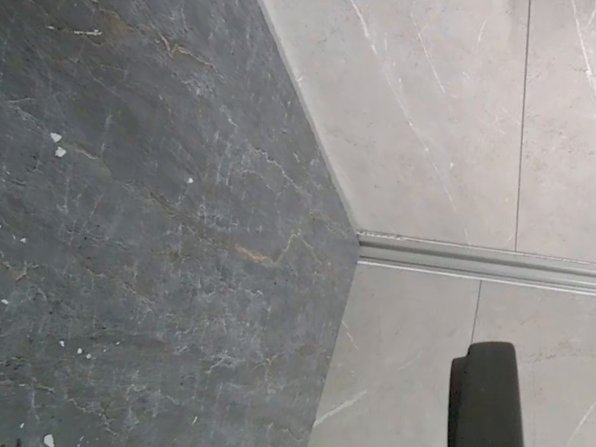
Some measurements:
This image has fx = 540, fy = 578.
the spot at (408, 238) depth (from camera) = 81 cm
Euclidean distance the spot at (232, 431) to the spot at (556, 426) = 42 cm
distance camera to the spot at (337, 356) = 80 cm
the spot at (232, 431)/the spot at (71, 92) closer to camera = The spot at (71, 92)
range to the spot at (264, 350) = 56 cm
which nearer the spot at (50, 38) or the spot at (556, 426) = The spot at (50, 38)
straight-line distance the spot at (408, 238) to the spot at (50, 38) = 56 cm
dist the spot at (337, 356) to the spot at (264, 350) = 26 cm
